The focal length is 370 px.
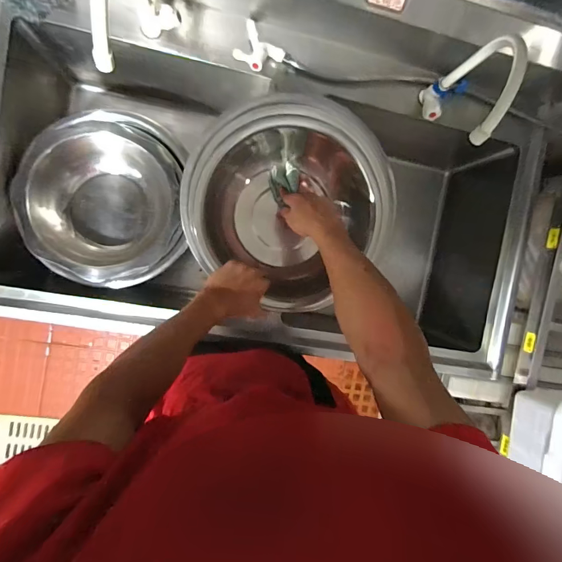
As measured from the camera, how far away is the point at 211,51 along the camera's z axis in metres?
0.73

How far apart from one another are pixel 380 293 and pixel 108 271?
622 millimetres

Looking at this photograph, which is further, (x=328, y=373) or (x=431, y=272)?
(x=431, y=272)

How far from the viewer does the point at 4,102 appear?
0.70 metres

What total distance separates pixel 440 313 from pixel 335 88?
0.68 meters

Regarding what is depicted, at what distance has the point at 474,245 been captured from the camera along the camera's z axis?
988 millimetres

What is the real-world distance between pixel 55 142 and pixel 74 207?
0.14m

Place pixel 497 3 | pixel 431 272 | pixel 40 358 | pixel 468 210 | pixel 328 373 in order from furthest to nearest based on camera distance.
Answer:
1. pixel 40 358
2. pixel 431 272
3. pixel 468 210
4. pixel 328 373
5. pixel 497 3

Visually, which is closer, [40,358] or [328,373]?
[328,373]

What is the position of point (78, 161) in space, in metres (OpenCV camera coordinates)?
(-0.435, -0.258, 0.792)

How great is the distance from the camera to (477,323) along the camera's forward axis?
3.028 feet

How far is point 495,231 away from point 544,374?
0.68 m

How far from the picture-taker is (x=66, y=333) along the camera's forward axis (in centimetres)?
144.2

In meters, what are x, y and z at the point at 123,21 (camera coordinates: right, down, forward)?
(-0.290, -0.478, 0.681)

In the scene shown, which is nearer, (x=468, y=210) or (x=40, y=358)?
(x=468, y=210)

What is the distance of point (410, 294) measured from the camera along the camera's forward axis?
1.15 meters

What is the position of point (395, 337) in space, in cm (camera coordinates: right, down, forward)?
(13.0, 6.4, 41.8)

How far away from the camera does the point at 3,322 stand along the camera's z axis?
1.41 meters

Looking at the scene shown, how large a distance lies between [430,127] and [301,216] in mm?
697

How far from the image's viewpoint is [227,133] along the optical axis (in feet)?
2.08

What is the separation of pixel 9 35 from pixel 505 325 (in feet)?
3.92

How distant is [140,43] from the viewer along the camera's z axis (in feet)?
2.34

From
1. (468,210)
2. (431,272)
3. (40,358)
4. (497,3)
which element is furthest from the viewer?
(40,358)
